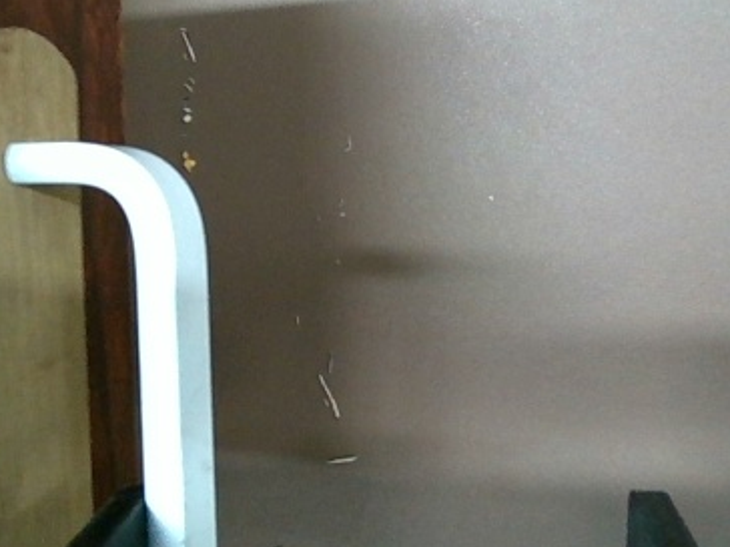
You're trying to reach the white handle at (155, 199). Move left or right?
1) left
2) right
1
Up-down offset from the TCP line to the white handle at (155, 199), per the wrist camera?
1) 7 centimeters up
2) 7 centimeters down
1
